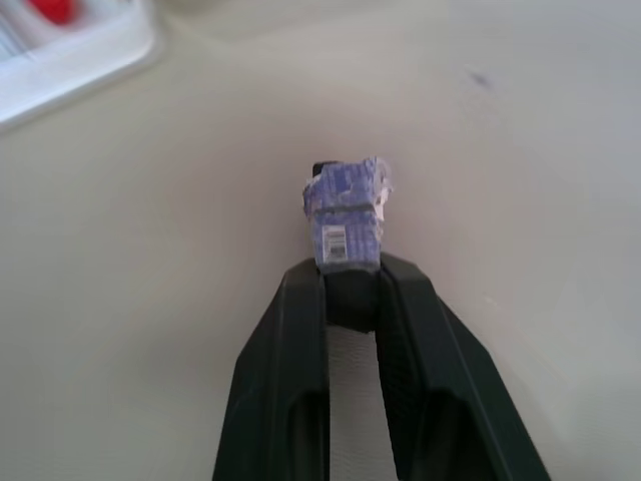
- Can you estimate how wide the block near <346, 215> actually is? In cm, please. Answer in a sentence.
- For the block near <346, 215>, the width is 1.8 centimetres.
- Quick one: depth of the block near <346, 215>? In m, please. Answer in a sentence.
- The estimated depth of the block near <346, 215> from the camera is 0.091 metres.
